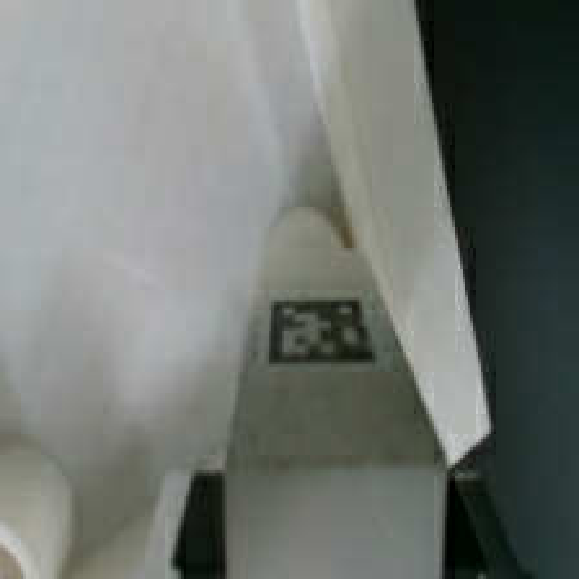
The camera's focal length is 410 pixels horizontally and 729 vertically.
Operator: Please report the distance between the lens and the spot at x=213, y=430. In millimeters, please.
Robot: About 152 millimeters
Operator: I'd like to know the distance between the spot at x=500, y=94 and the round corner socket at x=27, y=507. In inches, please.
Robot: About 7.1 inches
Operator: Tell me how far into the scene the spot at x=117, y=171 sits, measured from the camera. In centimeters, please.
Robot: About 13.4 centimeters
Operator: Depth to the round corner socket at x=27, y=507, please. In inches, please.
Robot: About 5.4 inches
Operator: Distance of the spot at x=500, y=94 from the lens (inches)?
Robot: About 5.6 inches
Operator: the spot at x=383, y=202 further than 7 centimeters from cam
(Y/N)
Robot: Y
